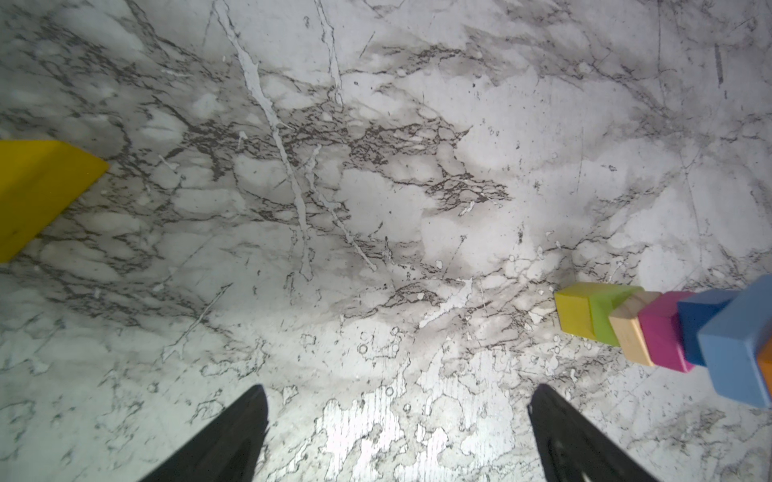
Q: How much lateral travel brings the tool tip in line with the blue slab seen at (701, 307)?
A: Right: 0.149 metres.
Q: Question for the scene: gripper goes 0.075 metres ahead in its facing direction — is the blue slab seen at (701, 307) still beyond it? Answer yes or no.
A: No.
